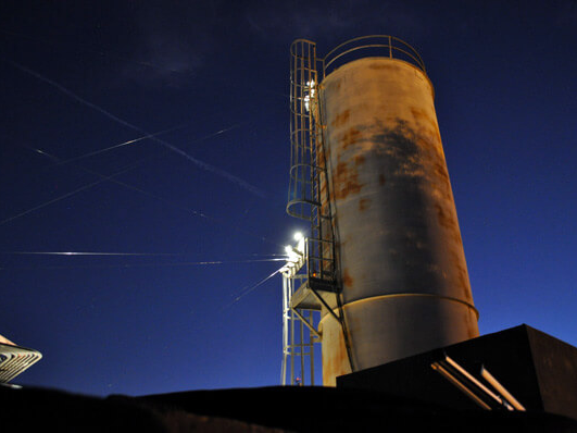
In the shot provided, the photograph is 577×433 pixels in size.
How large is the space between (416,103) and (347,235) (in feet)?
19.1

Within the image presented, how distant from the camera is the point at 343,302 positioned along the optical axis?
47.4 ft

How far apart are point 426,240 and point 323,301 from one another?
381 centimetres

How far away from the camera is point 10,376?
8.69 meters

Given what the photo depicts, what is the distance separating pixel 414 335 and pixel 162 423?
39.5ft

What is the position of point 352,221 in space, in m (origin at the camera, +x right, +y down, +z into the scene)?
(2.14, 0.16, 15.07)

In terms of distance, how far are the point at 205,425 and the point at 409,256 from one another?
12532 mm

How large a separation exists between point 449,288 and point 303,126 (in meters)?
9.14

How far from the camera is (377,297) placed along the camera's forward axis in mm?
13570

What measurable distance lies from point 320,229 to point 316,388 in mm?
13181

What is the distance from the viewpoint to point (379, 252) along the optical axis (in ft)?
46.2

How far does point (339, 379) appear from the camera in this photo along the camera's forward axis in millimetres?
10605

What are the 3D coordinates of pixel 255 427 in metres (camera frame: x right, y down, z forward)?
(-0.16, 1.02, 2.21)

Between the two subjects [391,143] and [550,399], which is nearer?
[550,399]

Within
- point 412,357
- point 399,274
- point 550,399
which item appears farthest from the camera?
point 399,274

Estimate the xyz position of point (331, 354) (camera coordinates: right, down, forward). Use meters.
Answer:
(1.41, 4.42, 14.60)

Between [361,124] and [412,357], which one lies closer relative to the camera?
[412,357]

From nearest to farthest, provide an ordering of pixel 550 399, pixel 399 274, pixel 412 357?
pixel 550 399, pixel 412 357, pixel 399 274

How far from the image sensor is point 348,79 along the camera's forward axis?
1740 centimetres

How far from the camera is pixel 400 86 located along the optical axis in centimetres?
1683

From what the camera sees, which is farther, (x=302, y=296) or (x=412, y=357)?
(x=302, y=296)

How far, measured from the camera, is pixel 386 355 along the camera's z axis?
12.8 m

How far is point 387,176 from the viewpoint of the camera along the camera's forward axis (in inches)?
590
